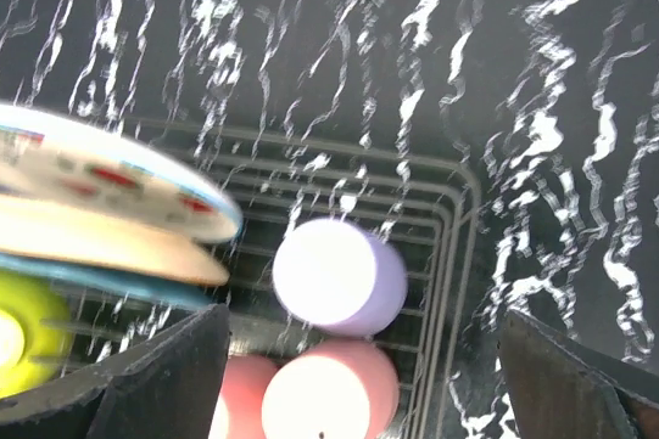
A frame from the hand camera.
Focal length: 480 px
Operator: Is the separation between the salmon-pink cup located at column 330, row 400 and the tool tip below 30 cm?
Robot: yes
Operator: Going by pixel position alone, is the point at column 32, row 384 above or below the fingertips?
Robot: below
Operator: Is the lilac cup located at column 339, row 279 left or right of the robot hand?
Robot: left
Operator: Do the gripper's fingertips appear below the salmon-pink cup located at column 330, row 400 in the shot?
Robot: no
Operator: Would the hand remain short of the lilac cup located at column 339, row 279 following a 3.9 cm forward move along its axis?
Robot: yes
